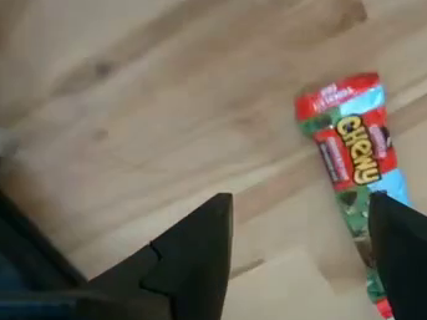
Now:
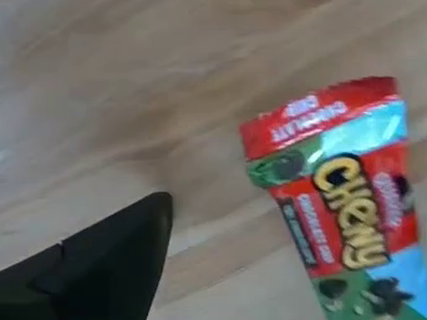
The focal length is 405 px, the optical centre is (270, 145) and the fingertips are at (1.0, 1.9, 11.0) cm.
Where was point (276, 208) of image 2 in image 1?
[316, 149]
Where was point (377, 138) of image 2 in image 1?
[371, 105]
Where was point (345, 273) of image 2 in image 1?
[355, 187]
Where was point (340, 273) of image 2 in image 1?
[353, 187]
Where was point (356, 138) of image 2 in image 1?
[359, 106]
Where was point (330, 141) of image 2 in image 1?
[344, 108]
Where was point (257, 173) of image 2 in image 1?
[305, 127]
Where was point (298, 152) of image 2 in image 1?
[327, 114]
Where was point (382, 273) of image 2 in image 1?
[377, 187]
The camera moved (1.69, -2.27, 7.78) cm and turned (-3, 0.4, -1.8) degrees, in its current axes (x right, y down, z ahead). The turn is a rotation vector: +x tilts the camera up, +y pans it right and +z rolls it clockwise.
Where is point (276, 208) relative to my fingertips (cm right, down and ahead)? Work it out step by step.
Match in image 1: (316, 149)
Lens distortion: small
With the camera's turn undone = (316, 149) rotated by (3, -0.4, 1.8) degrees = (313, 129)
Shift in y = 129 - 208 = -79 px
Pixels from centre = 129 - 145 = -16 px
Depth = (focal length * move down - pixels from centre * move ahead) / shift = (405 * (-2.27) - (-16) * 7.78) / (-79) = (-919.35 - (-124.48)) / (-79) = -794.87 / (-79) = 10.1 cm
Right of the camera = (x - centre x) * depth / focal length = (276 - 270) * 10.1 / 405 = 0.1 cm
Down from the camera = (y - centre y) * depth / focal length = (208 - 145) * 10.1 / 405 = 1.6 cm
Offset = (right, down, depth) - fingertips = (0.1, 1.6, 10.1) - (1.0, 1.9, 11.0) = (-0.9, -0.3, -0.9) cm
Is that point where the fingertips would close? yes
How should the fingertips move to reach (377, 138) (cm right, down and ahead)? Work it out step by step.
Match in image 1: (371, 105)
Lens distortion: small
With the camera's turn undone = (371, 105) rotated by (3, -0.4, 1.8) degrees = (370, 87)
Shift in y = 87 - 138 = -51 px
Pixels from centre = 87 - 145 = -58 px
Depth = (focal length * move down - pixels from centre * move ahead) / shift = (405 * (-2.27) - (-58) * 7.78) / (-51) = (-919.35 - (-451.24)) / (-51) = -468.11 / (-51) = 9.2 cm
Right of the camera = (x - centre x) * depth / focal length = (377 - 270) * 9.2 / 405 = 2.4 cm
Down from the camera = (y - centre y) * depth / focal length = (138 - 145) * 9.2 / 405 = -0.2 cm
Offset = (right, down, depth) - fingertips = (2.4, -0.2, 9.2) - (1.0, 1.9, 11.0) = (1.4, -2.1, -1.8) cm
Is that point where the fingertips would close? no
